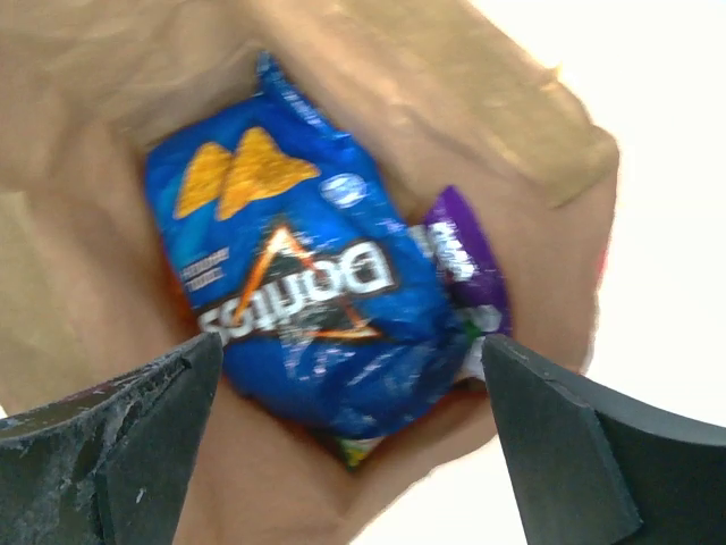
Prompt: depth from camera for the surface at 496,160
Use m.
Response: 0.220 metres

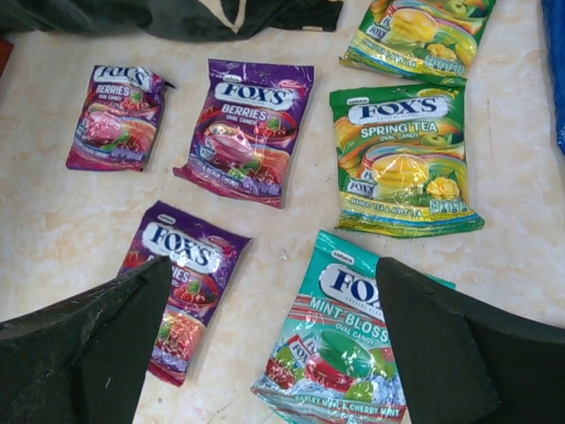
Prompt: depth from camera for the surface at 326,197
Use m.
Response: 0.373 metres

